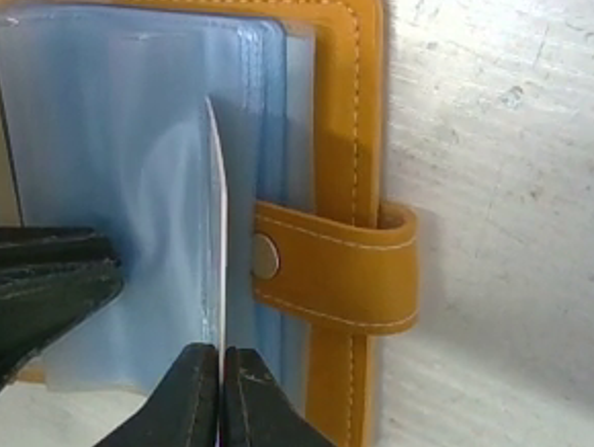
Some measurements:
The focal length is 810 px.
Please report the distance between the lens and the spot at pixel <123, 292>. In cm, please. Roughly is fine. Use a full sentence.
The depth of the spot at pixel <123, 292> is 19 cm.
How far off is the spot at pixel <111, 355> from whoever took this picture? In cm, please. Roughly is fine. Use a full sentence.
The picture puts the spot at pixel <111, 355> at a depth of 20 cm.
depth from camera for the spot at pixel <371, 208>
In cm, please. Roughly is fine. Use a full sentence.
From the viewpoint of this photo, the spot at pixel <371, 208> is 16 cm away.
